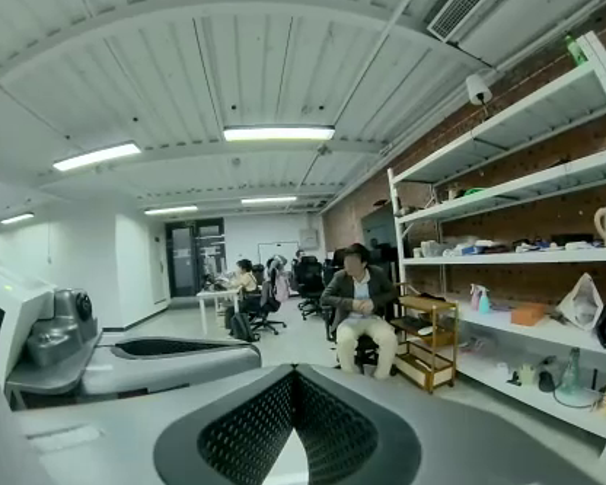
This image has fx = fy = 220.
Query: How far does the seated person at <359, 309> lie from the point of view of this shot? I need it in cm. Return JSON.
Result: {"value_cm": 157}
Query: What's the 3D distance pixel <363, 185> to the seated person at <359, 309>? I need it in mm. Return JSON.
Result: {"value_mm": 2967}
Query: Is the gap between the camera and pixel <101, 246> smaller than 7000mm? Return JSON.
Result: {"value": true}
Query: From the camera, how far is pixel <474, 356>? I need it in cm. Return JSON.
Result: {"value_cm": 139}
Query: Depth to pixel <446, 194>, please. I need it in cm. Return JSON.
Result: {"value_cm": 212}
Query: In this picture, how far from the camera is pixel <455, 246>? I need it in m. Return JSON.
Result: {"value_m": 1.72}
